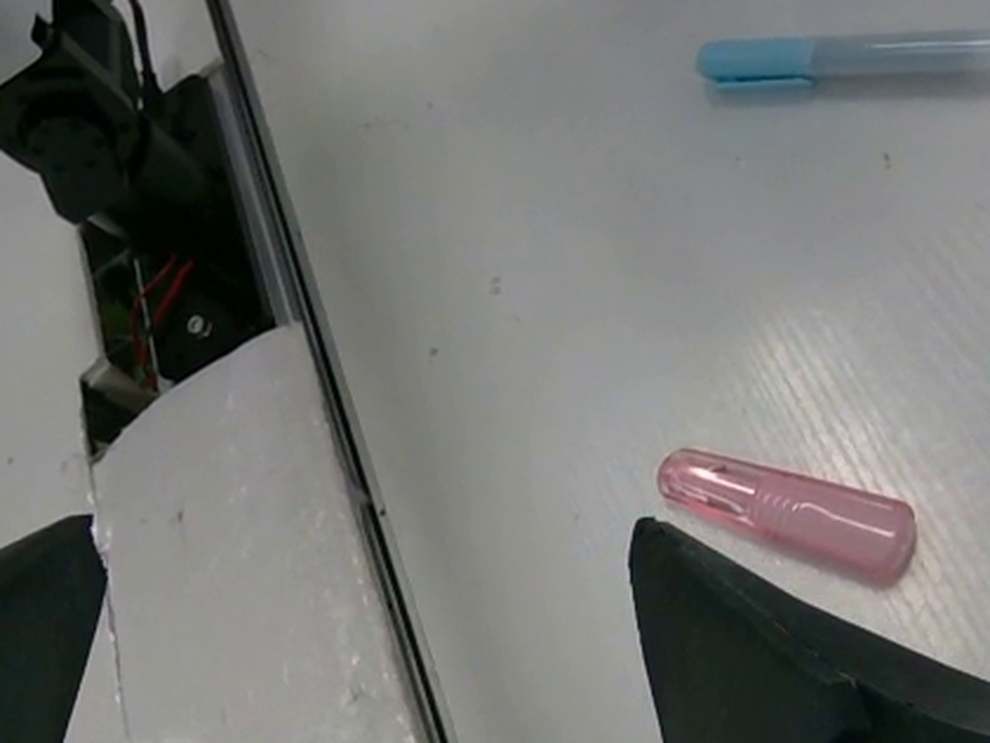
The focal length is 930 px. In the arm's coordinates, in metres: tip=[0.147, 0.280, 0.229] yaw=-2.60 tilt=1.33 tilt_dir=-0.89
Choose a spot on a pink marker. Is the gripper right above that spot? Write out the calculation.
Pink marker: pixel (852, 532)
Going straight down, the gripper lands at: (675, 697)
Gap right in the picture: about 0.066 m
Gap up in the picture: about 0.047 m
Picture right, in the arm's axes = (cos(yaw), sin(yaw)) = (cos(-2.60), sin(-2.60)) = (-0.857, -0.516)
Picture up, in the arm's axes = (-sin(yaw), cos(yaw)) = (0.516, -0.857)
Move = gap right * picture right + gap up * picture up = 0.066 * (-0.857, -0.516) + 0.047 * (0.516, -0.857) = (-0.032, -0.074) m
Target = tip + move = (0.147, 0.280) + (-0.032, -0.074) = (0.115, 0.206) m
Length of the move = sqrt((-0.032)^2 + (-0.074)^2) = 0.081 m
Lined up (within 0.02 m)? 0.081 >= 0.02, so no
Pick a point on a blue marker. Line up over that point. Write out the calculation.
Blue marker: pixel (793, 62)
Going straight down, the gripper lands at: (675, 697)
Gap right in the picture: about 0.079 m
Gap up in the picture: about 0.232 m
Picture right, in the arm's axes = (cos(yaw), sin(yaw)) = (cos(-2.60), sin(-2.60)) = (-0.857, -0.516)
Picture up, in the arm's axes = (-sin(yaw), cos(yaw)) = (0.516, -0.857)
Move = gap right * picture right + gap up * picture up = 0.079 * (-0.857, -0.516) + 0.232 * (0.516, -0.857) = (0.052, -0.240) m
Target = tip + move = (0.147, 0.280) + (0.052, -0.240) = (0.199, 0.040) m
Length of the move = sqrt(0.052^2 + (-0.240)^2) = 0.246 m
Lined up already (within 0.02 m)? 0.246 >= 0.02, so no
